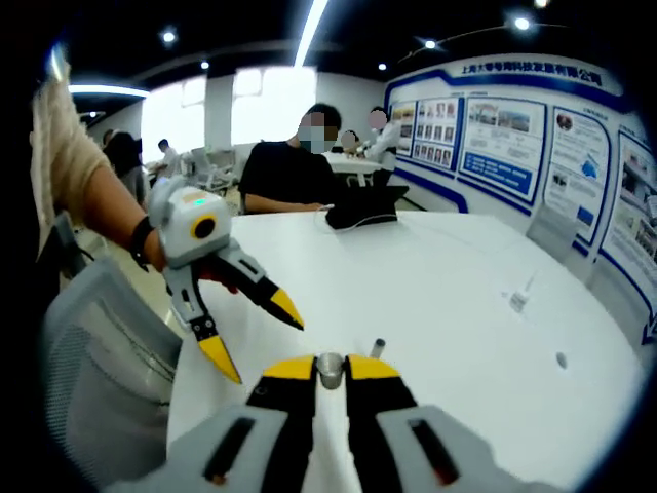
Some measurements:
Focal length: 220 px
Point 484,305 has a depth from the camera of 0.3 metres.
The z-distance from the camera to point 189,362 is 0.2 metres.
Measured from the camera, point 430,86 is 2.4 metres away.
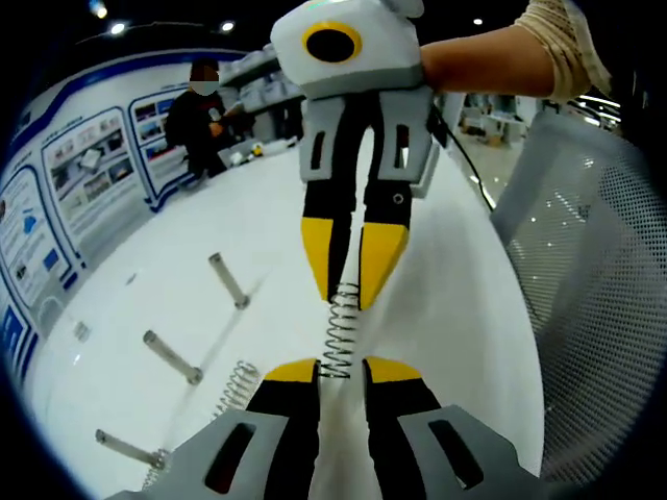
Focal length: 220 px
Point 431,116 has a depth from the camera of 0.1 metres.
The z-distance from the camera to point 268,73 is 2.1 metres.
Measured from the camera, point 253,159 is 1.2 metres away.
